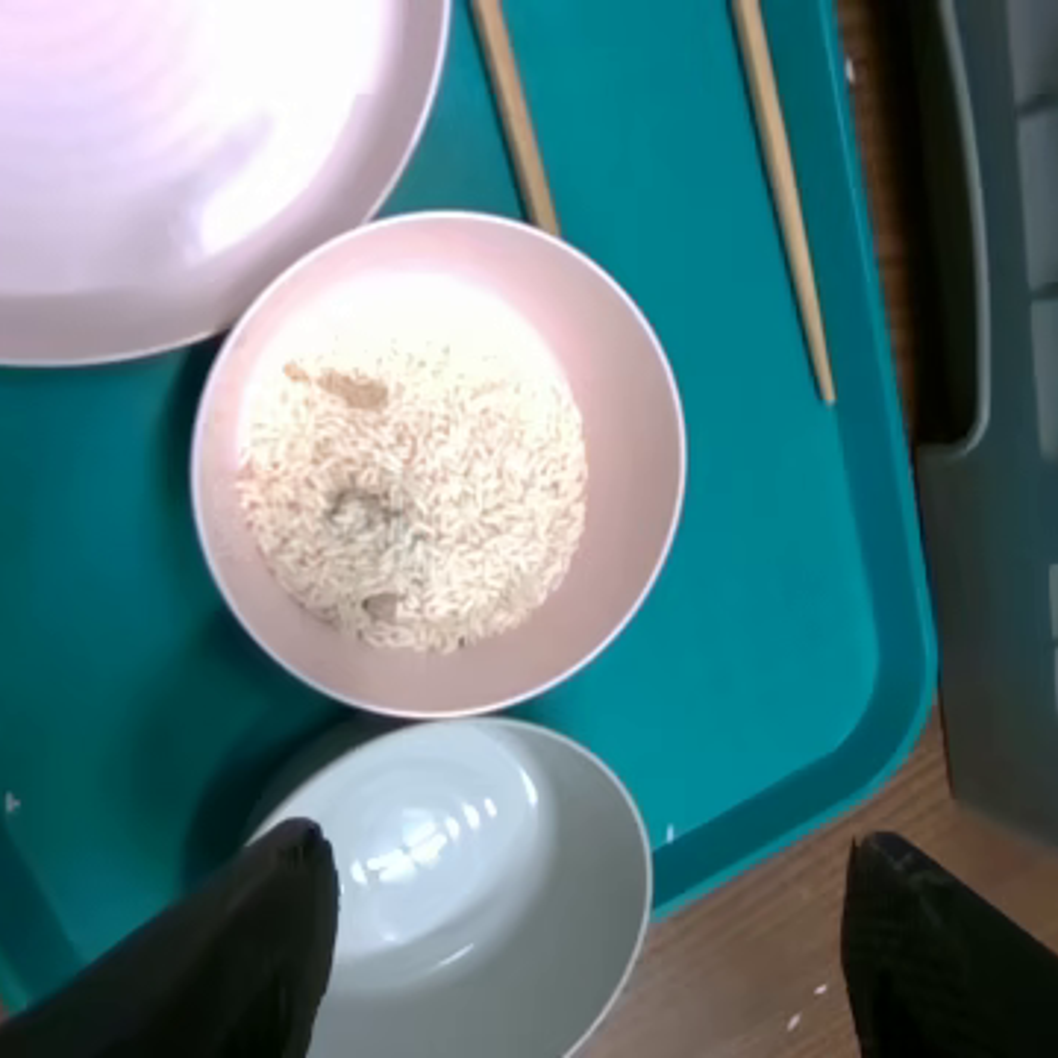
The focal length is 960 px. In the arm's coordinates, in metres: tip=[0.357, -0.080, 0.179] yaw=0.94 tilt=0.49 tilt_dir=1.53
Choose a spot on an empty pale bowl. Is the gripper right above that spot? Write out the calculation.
Empty pale bowl: pixel (459, 900)
Spot straight below the gripper: (324, 549)
Gap right in the picture ≈ 0.039 m
Gap up in the picture ≈ -0.119 m
Picture right, in the arm's axes = (cos(yaw), sin(yaw)) = (cos(0.94), sin(0.94)) = (0.590, 0.808)
Picture up, in the arm's axes = (-sin(yaw), cos(yaw)) = (-0.808, 0.590)
Move = gap right × picture right + gap up × picture up = 0.039 × (0.590, 0.808) + (-0.119) × (-0.808, 0.590) = (0.119, -0.039) m
New position = tip + move = (0.357, -0.080) + (0.119, -0.039) = (0.476, -0.119) m
Distance to move = √(0.119² + (-0.039)²) = 0.125 m
Lined up (within 0.02 m)? 0.125 ≥ 0.02, so no
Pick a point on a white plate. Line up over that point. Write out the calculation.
White plate: pixel (36, 148)
Spot straight below the gripper: (324, 549)
Gap right in the picture ≈ -0.058 m
Gap up in the picture ≈ 0.095 m
Picture right, in the arm's axes = (cos(yaw), sin(yaw)) = (cos(0.94), sin(0.94)) = (0.590, 0.808)
Picture up, in the arm's axes = (-sin(yaw), cos(yaw)) = (-0.808, 0.590)
Move = gap right × picture right + gap up × picture up = -0.058 × (0.590, 0.808) + 0.095 × (-0.808, 0.590) = (-0.111, 0.009) m
New position = tip + move = (0.357, -0.080) + (-0.111, 0.009) = (0.246, -0.071) m
Distance to move = √((-0.111)² + 0.009²) = 0.111 m
Already lined up (within 0.02 m)? 0.111 ≥ 0.02, so no
